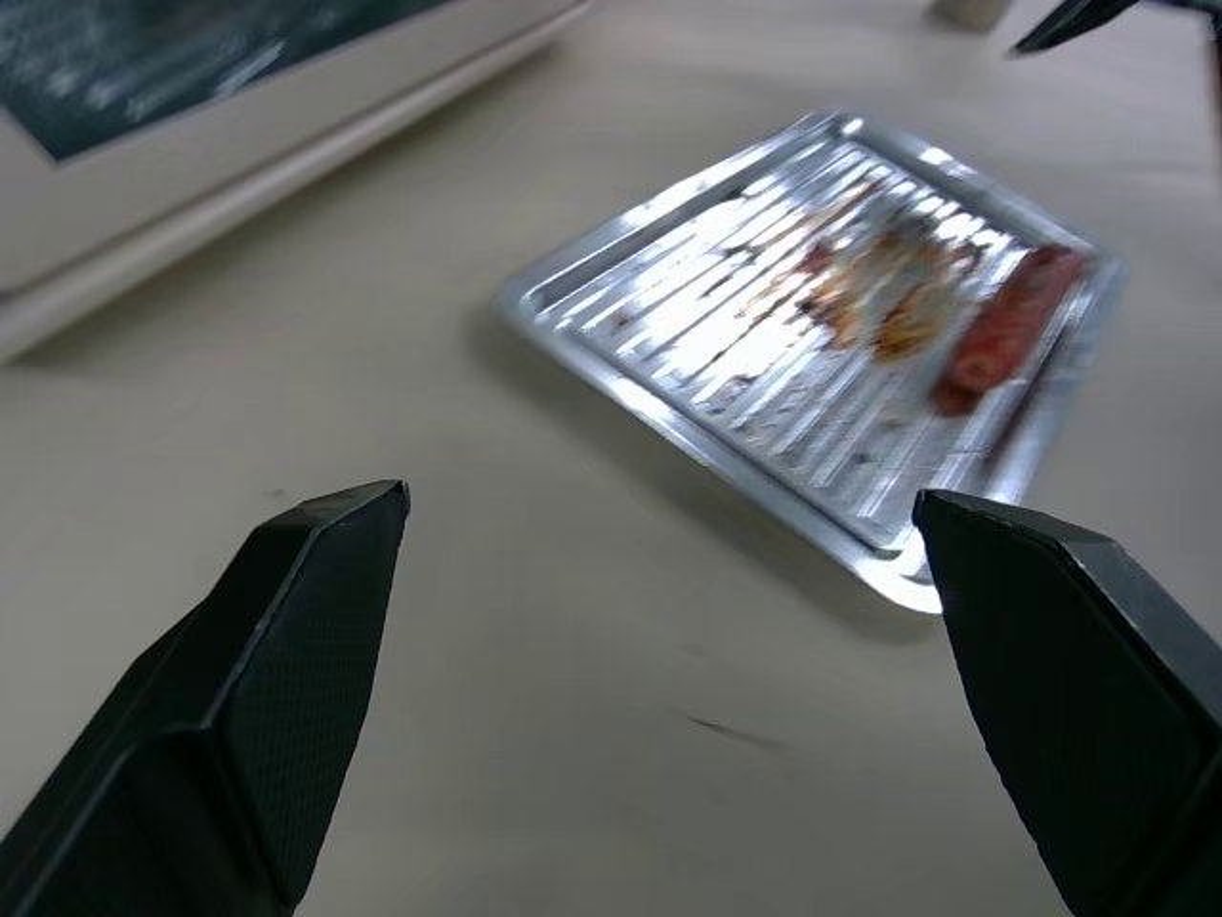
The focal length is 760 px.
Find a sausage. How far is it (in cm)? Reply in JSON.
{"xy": [999, 342], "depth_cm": 24.2}
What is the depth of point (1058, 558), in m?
0.072
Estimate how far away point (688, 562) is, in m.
0.167
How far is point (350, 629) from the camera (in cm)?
7.9
